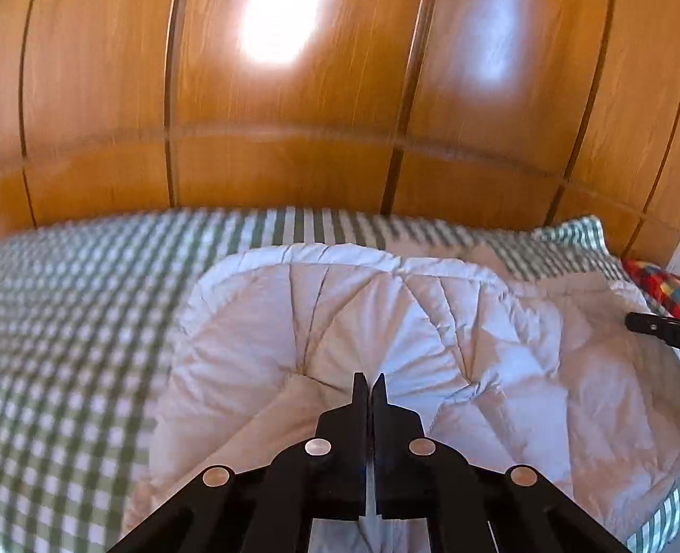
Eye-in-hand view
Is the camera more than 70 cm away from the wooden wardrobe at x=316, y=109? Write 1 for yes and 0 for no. 0
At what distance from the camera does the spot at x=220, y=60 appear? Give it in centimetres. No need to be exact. approximately 38 cm
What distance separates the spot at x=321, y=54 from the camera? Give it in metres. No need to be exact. approximately 0.39 m
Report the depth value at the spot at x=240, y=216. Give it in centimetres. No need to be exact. approximately 47 cm
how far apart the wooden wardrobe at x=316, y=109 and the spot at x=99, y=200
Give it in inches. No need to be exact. approximately 17 in
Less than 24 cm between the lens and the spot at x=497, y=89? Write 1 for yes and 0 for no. 0
